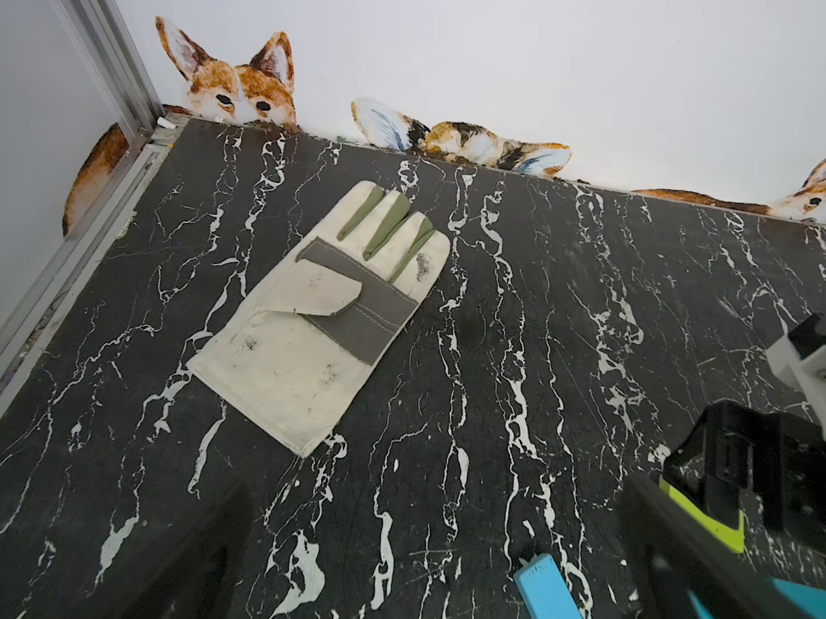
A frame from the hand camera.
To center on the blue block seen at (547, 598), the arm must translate right.
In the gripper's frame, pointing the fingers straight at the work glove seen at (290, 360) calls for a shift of 12.2cm left and 11.4cm down.
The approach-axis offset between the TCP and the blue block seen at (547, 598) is 7.5cm.
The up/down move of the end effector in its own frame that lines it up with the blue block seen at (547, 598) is 20.6cm down.
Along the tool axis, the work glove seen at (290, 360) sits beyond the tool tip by 19.6cm.
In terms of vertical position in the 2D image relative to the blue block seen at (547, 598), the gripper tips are further up.
